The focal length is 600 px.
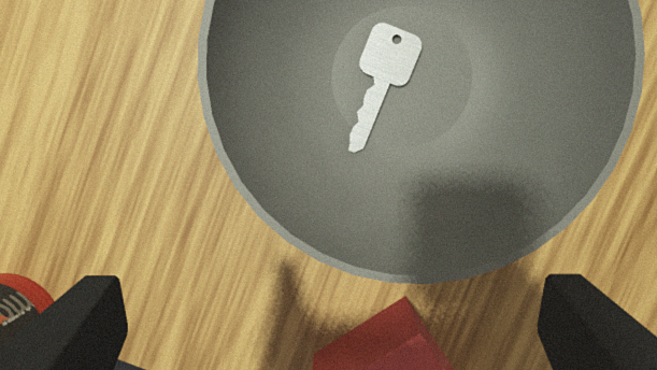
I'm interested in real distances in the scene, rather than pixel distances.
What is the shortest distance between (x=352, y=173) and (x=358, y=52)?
0.168ft

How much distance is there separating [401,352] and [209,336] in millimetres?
95

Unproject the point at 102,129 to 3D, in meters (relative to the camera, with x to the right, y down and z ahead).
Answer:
(-0.098, -0.024, 0.260)

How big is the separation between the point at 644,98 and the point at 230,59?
175mm

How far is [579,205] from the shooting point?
203 millimetres

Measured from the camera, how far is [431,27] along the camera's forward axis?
250mm

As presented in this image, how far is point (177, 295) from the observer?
267mm

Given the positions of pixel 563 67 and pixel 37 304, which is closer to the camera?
pixel 563 67

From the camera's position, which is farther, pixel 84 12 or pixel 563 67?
pixel 84 12

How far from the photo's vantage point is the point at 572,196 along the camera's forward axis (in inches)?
8.20

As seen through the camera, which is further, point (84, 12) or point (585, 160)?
point (84, 12)

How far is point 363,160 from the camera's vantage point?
0.833ft

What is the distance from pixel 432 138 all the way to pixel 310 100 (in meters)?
0.054

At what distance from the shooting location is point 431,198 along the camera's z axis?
246 mm

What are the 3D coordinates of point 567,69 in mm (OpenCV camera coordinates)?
(91, -44, 228)

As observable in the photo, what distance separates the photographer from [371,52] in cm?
24.6

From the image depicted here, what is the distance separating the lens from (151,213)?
0.263 metres

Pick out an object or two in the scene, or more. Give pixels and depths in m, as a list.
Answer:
- key [384, 73]: 0.247 m
- bowl [439, 140]: 0.254 m
